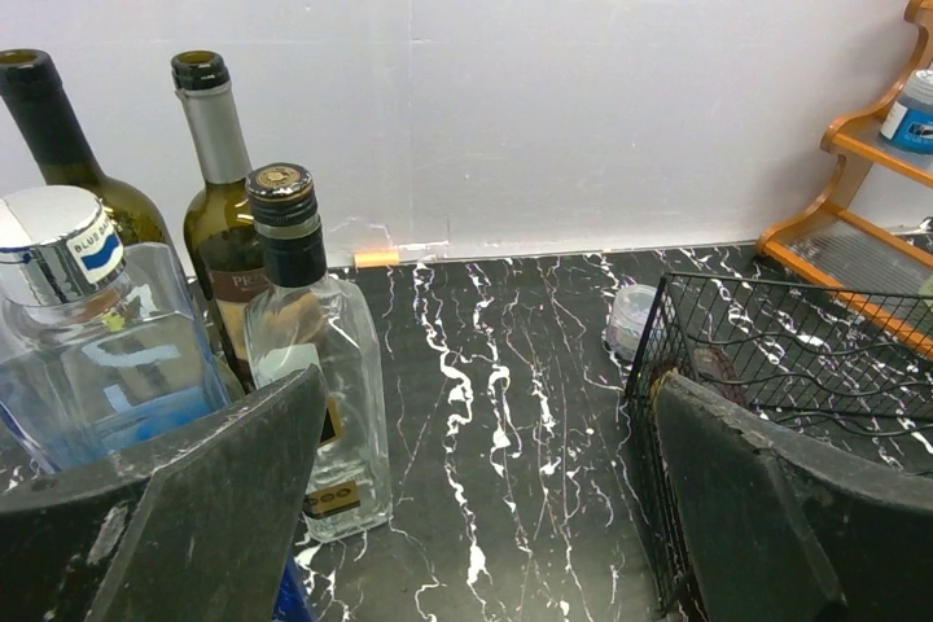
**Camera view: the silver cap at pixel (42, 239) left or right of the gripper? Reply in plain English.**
That's left.

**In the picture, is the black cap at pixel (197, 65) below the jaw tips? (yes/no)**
No.

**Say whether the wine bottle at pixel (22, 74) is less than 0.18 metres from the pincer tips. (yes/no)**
No.

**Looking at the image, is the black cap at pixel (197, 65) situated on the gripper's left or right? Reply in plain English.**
Left.

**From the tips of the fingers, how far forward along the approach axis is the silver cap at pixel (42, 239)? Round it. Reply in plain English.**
0.03 metres ahead.

